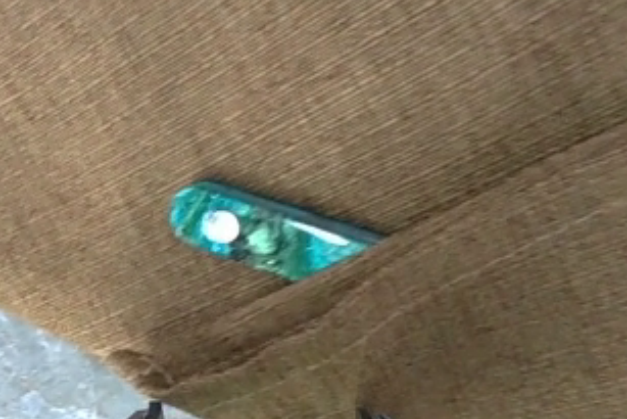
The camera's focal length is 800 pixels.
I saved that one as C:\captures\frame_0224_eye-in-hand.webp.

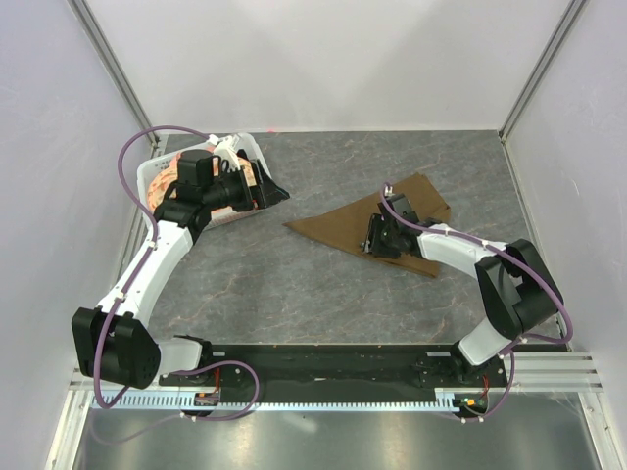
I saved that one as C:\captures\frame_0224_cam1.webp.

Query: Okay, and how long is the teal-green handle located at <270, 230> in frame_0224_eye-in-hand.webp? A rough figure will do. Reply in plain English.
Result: Estimated 4 centimeters.
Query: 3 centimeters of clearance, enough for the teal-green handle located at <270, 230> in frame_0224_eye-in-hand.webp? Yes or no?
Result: yes
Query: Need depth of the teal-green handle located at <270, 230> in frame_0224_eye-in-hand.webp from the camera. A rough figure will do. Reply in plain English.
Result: Approximately 15 centimeters.
